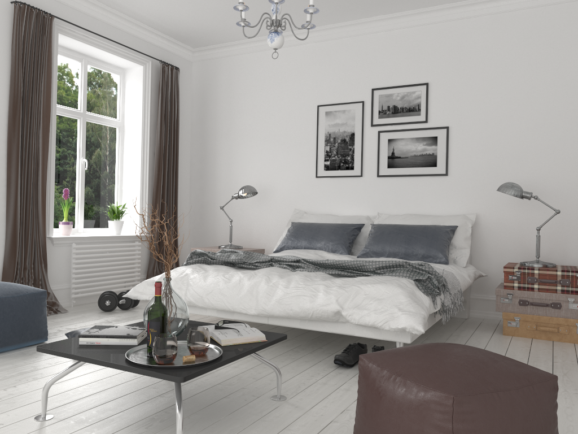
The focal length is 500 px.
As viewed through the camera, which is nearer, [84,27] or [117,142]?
[84,27]

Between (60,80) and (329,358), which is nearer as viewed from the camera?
(329,358)

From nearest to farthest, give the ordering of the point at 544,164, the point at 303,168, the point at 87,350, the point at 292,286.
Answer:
the point at 87,350 → the point at 292,286 → the point at 544,164 → the point at 303,168

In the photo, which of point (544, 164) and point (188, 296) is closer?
point (188, 296)

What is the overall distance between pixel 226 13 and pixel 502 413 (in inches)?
188

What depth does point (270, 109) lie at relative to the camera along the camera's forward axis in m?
5.91

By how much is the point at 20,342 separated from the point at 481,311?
3.89 metres

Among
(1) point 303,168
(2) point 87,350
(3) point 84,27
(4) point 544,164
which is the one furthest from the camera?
(1) point 303,168

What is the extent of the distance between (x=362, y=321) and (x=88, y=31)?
4093mm

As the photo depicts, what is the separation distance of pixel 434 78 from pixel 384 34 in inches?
29.5

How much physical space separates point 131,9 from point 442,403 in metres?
5.01

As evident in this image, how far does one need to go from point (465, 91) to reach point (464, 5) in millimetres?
826

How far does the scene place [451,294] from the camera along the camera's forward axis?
3.34 m

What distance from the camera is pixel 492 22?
15.7 ft

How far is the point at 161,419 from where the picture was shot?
219 centimetres

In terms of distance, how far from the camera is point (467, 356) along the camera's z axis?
5.85ft

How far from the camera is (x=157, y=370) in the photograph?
6.13 ft

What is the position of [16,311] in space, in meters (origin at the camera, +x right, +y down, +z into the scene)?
(-1.74, 0.60, 3.20)

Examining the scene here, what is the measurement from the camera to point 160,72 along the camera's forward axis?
19.5 feet

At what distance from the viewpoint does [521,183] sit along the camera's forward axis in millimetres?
4631

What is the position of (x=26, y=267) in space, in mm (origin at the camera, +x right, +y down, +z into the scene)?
(-2304, 438, 4390)

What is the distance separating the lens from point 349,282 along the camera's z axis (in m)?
3.10

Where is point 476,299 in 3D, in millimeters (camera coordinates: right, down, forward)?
(1792, 792, 4795)
